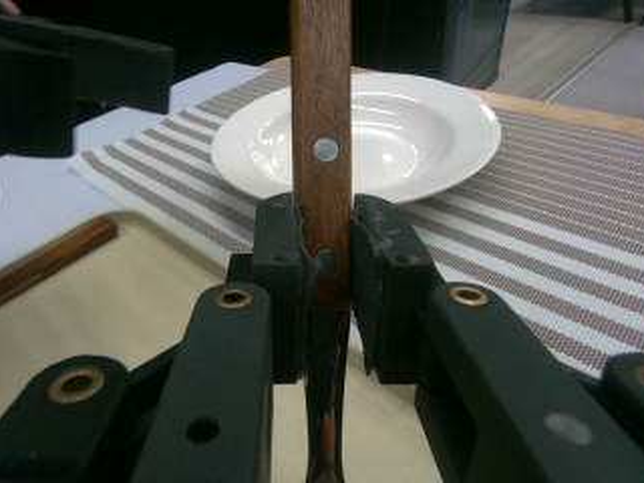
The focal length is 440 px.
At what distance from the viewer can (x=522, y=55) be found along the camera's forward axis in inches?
95.01

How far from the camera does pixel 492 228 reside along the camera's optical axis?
287 millimetres

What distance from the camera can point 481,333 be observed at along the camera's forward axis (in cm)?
6.5

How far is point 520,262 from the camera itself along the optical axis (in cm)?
26.1

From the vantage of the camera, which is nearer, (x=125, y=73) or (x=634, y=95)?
(x=125, y=73)

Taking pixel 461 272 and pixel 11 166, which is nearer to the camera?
pixel 461 272

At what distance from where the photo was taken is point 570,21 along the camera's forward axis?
276.4cm

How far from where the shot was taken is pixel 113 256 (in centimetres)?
29.0

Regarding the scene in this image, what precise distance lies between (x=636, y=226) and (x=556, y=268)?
0.225 ft

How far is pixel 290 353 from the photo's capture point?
7.8 centimetres

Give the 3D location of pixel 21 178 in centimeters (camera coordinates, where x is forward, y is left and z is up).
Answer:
(39.2, 28.3, 6.0)

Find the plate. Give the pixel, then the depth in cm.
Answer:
(391, 125), 37.9 cm

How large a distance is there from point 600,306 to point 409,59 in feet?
4.423

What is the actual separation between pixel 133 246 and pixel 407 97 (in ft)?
0.836

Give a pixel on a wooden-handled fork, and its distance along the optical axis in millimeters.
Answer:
(320,151), 96 millimeters

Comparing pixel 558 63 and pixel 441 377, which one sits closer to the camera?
pixel 441 377

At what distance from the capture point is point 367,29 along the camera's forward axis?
4.256ft

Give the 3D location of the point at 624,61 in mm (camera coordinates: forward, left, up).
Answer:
(2217, -1471, 878)
